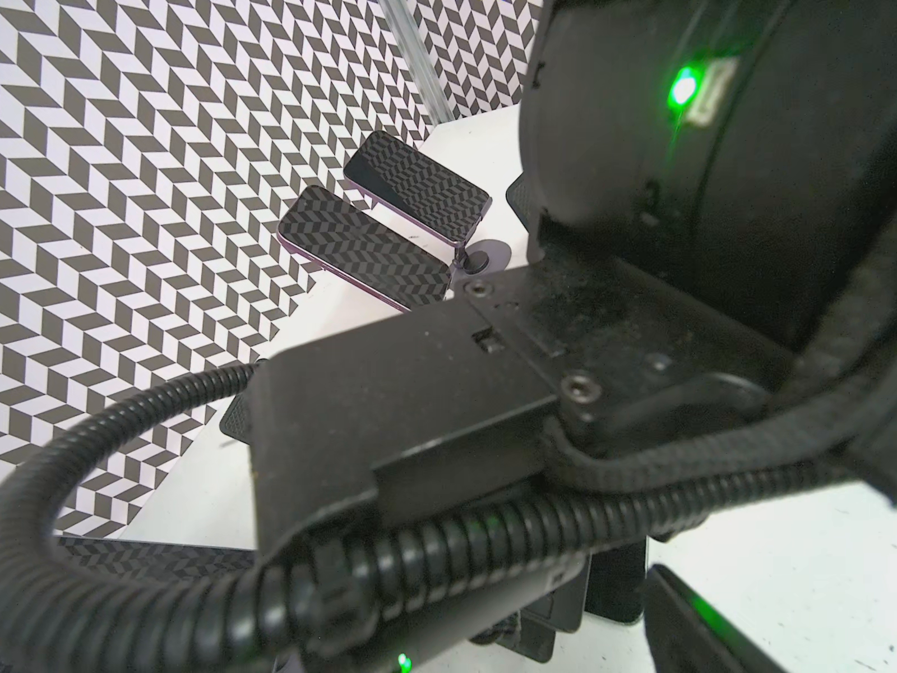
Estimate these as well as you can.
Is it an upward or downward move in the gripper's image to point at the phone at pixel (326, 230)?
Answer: up
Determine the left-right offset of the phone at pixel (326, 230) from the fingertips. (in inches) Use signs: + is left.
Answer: +4.2
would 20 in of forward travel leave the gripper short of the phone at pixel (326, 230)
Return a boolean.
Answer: false
